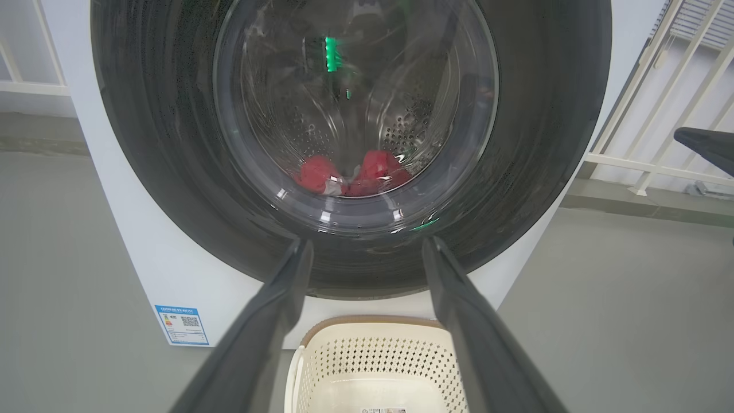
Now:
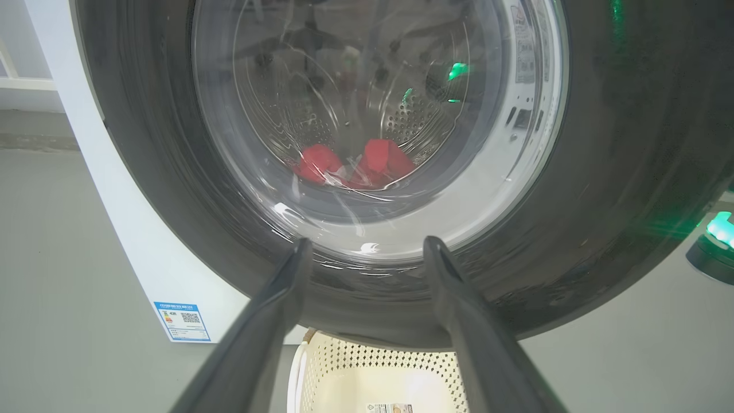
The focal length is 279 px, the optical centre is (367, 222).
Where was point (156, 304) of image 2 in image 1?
[157, 307]
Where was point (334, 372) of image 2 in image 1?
[329, 377]
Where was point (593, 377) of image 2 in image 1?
[583, 385]
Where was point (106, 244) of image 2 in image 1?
[106, 247]
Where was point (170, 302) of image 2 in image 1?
[171, 306]
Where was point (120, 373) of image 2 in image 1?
[119, 375]
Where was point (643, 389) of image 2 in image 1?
[631, 398]
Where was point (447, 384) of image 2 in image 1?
[440, 390]
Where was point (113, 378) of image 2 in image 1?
[111, 380]
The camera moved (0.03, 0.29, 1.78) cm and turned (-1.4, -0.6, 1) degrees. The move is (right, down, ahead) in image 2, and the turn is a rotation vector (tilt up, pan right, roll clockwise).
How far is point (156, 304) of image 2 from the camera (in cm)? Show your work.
Same point in image 1: (157, 307)
Lens distortion: small
With the camera's turn undone = (157, 307) rotated by (1.4, 0.6, -1) degrees = (164, 303)
Disparity in x = 164 − 156 = 8 px, too small to triangulate
Depth by eye ≈ 44.8 cm
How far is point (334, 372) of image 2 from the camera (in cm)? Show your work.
Same point in image 1: (329, 377)
Lens distortion: small
With the camera's turn undone = (329, 377) rotated by (1.4, 0.6, -1) degrees = (335, 369)
Disparity in y = 369 − 372 = -3 px, too small to triangulate
Depth by eye ≈ 51.5 cm
